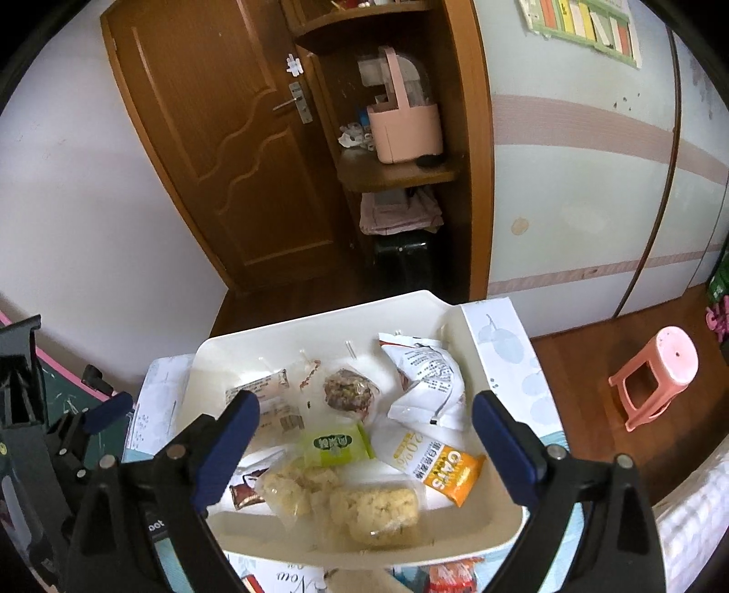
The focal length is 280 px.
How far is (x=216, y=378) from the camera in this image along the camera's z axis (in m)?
0.32

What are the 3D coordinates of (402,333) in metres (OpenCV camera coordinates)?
(0.043, 0.022, 0.322)

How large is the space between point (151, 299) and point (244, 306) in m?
0.62

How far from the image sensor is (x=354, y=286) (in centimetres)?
143.4

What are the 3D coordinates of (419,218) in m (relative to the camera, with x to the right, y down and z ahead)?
(0.182, -0.316, 0.878)

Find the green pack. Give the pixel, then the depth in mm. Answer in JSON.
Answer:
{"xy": [335, 445], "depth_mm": 249}

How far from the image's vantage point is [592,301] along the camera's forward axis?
2.733 feet

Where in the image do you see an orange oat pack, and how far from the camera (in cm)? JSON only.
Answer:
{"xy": [438, 461], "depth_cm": 22.4}

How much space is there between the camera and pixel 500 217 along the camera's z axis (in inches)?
23.46

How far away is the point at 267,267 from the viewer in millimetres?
1505

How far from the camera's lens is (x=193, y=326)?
1.23 metres

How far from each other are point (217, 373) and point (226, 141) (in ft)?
3.69

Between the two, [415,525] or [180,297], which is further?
[180,297]

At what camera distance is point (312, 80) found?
2.545ft

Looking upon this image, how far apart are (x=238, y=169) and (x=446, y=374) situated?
126.7 centimetres

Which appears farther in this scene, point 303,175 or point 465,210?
point 303,175

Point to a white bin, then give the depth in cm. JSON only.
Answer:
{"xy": [438, 534], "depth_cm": 18.6}

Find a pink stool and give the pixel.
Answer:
(656, 374)

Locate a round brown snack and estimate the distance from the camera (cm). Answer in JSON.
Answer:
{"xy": [349, 392], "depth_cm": 29.3}

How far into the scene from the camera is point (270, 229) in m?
1.32

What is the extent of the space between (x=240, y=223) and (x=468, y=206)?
113.8 centimetres

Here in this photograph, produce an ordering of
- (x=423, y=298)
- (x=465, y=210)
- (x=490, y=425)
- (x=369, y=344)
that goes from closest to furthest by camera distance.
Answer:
(x=490, y=425)
(x=423, y=298)
(x=369, y=344)
(x=465, y=210)
